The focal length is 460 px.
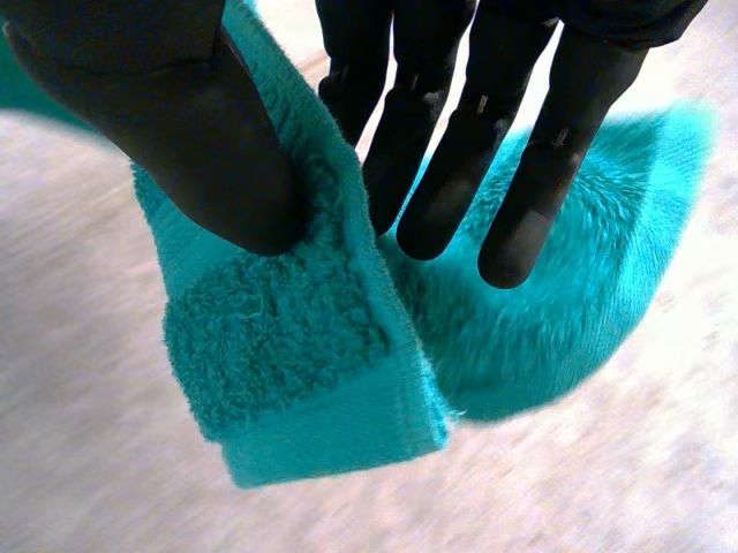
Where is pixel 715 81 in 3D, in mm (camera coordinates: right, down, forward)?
(515, -282, 661)

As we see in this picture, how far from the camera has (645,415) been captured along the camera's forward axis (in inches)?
19.42

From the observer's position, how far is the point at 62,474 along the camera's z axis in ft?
1.332

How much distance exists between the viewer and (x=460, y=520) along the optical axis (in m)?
0.442

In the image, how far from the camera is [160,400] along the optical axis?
0.439 meters

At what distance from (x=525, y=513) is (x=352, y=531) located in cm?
17.4

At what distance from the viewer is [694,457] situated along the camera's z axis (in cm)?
48.4

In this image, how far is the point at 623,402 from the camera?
0.495 metres

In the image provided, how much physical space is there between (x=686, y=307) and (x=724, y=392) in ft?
0.332

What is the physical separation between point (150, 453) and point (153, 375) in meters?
0.073

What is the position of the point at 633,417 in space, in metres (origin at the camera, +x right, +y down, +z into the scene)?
(0.293, 0.158, 0.492)

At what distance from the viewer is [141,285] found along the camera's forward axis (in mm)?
471

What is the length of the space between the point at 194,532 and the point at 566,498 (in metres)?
0.364

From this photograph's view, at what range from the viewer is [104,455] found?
416 millimetres

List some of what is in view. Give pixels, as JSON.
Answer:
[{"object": "towel", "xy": [313, 391]}]
